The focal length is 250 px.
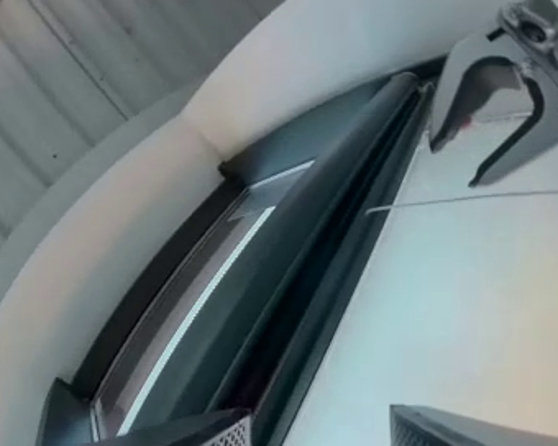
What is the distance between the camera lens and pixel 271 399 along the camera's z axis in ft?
0.35

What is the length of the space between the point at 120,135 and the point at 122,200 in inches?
10.41

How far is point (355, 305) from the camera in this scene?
0.722 ft

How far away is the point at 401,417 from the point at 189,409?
0.11 meters

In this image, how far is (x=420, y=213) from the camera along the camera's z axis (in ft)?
0.87

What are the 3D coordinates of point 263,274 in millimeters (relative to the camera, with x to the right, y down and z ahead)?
(-10, 31, 152)

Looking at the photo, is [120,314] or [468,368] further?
[120,314]

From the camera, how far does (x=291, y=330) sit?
13.0 cm

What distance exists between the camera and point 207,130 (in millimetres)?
925

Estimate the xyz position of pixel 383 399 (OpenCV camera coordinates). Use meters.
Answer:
(0.072, 0.122, 0.134)

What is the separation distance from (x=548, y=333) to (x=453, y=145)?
33.1 centimetres

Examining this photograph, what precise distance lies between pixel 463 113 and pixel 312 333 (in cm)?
20.2

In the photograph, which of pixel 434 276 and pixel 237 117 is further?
pixel 237 117

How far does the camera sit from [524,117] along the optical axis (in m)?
0.29

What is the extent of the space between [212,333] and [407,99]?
39.0cm

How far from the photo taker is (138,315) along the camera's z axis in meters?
0.68

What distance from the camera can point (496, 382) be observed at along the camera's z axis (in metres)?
0.09

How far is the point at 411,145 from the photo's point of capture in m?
0.25

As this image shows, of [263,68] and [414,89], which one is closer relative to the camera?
[414,89]

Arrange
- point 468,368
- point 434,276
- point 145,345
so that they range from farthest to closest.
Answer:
point 145,345 → point 434,276 → point 468,368

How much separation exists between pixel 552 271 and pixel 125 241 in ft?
3.04

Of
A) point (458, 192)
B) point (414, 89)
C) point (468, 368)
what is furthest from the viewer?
point (414, 89)

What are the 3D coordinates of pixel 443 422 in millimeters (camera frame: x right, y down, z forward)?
(53, 62, 51)
